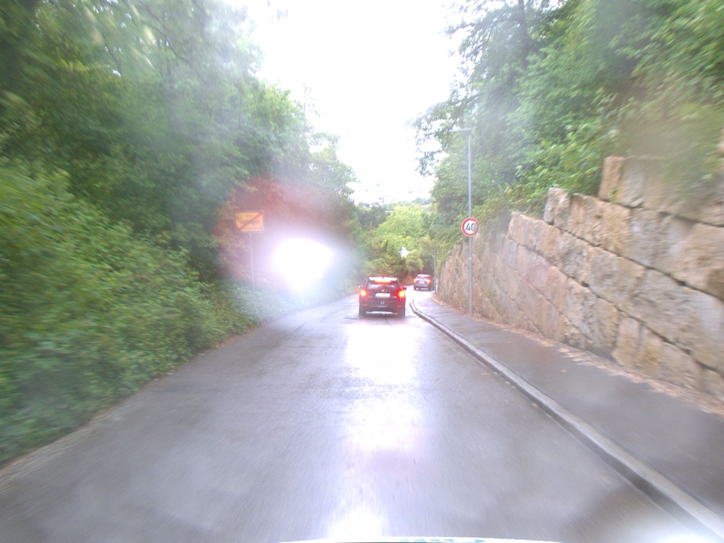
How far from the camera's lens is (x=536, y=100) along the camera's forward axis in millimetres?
21065

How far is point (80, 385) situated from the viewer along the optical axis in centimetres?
776

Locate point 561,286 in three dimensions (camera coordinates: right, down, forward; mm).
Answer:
(3887, 282, 14077)

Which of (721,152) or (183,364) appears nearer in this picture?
(721,152)

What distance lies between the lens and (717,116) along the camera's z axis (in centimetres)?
867

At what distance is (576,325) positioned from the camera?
12868mm

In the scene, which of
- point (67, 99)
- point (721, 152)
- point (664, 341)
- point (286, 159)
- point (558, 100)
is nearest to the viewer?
point (721, 152)

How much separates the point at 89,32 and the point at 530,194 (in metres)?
14.7

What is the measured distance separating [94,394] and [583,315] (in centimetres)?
818

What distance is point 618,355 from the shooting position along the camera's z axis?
1068 centimetres

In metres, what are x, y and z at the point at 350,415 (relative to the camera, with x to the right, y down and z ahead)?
(-0.12, 1.48, 7.94)

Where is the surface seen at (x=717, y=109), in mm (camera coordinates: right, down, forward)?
(3865, -1677, 7785)

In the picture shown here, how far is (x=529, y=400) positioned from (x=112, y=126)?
44.8 feet

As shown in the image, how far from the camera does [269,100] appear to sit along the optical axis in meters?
21.7

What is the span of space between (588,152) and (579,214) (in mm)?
1445

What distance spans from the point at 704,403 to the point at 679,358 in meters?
1.54

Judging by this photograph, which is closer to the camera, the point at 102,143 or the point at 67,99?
the point at 102,143

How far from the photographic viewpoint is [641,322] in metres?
9.79

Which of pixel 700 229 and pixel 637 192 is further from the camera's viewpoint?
pixel 637 192

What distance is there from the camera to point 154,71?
5864 mm

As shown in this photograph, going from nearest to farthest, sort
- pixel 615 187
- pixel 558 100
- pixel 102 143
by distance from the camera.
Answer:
1. pixel 615 187
2. pixel 102 143
3. pixel 558 100

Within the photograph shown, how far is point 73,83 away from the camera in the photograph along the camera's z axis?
57.7 ft

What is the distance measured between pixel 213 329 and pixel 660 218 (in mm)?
8496
